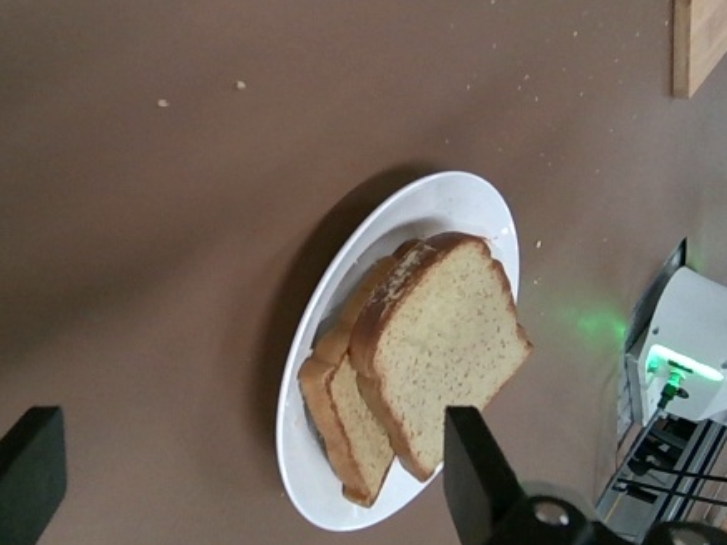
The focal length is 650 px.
Prompt: Relative to the top slice near <443, 344>, is a leftward gripper move in the camera view a move toward or away from it?
Options: away from | toward
Response: away from

Prompt: To separate the top slice near <443, 344> from the gripper, is it good advice to move the top slice near <443, 344> toward the camera image's right?
Options: yes | no
Response: yes

